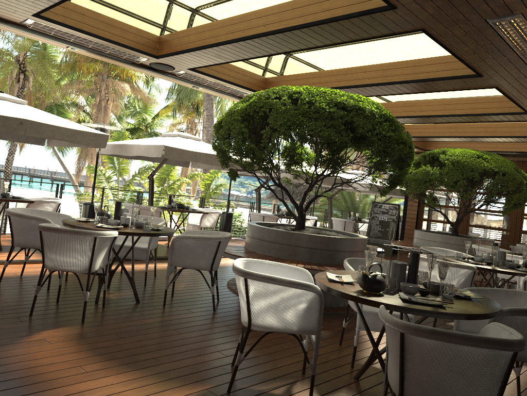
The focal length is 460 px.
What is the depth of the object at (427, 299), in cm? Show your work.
Opposite edges: (399, 295), (449, 304)
True size ≈ 29.0 cm
Apparent size = √((449 − 399)² + (304 − 295)²) = 51 px
Distance from the camera = focal length × true size ÷ apparent size = 460 × 29.0 ÷ 51 = 261.6 cm
